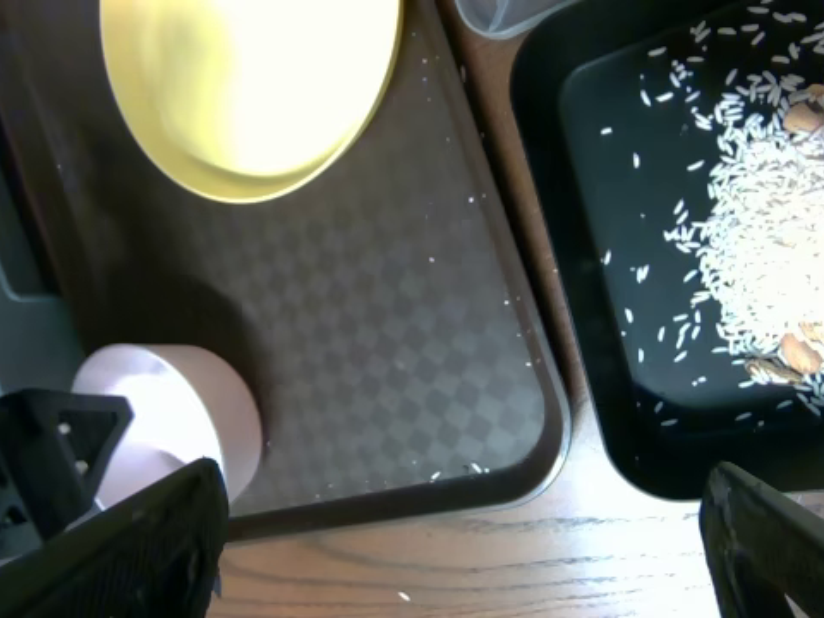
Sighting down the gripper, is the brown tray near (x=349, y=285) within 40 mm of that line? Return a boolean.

False

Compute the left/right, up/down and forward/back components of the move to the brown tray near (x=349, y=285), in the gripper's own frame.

58 mm to the left, then 41 mm down, then 199 mm forward

